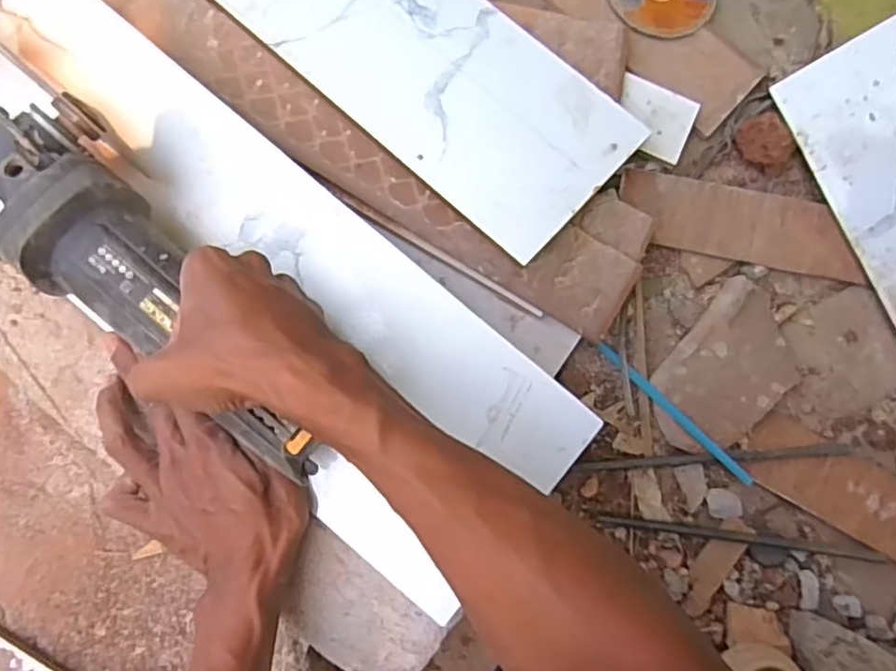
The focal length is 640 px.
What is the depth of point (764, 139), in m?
0.525
